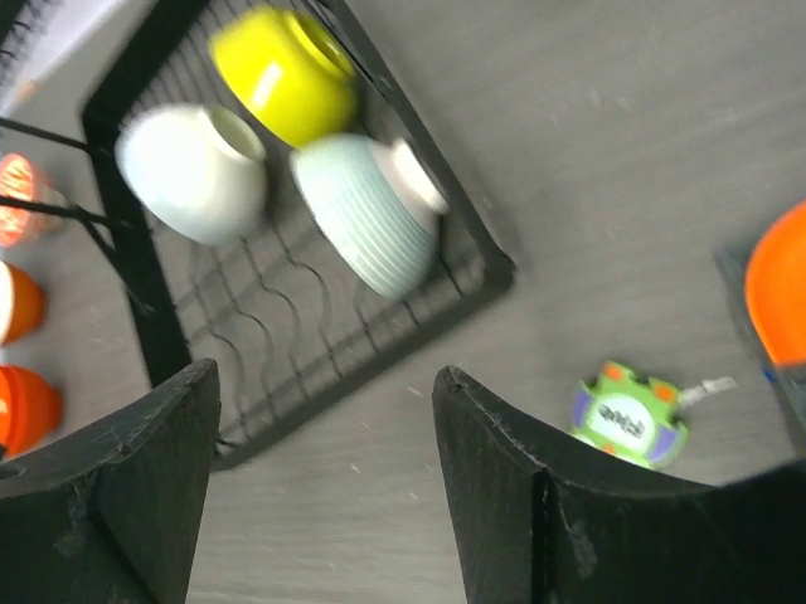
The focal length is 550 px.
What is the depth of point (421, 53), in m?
0.40
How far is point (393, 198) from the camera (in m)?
0.30
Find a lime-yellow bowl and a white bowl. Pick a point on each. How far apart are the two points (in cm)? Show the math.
Lime-yellow bowl: pixel (285, 66), depth ≈ 34.1 cm
White bowl: pixel (188, 145), depth ≈ 38.5 cm
Difference in the image plane ≈ 8.1 cm
Depth difference = 38.5 − 34.1 = 4.4 cm
Total distance = √(difference in the image plane² + depth difference²) = √(8.1² + 4.4²) = 9.2 cm
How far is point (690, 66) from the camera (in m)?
0.29
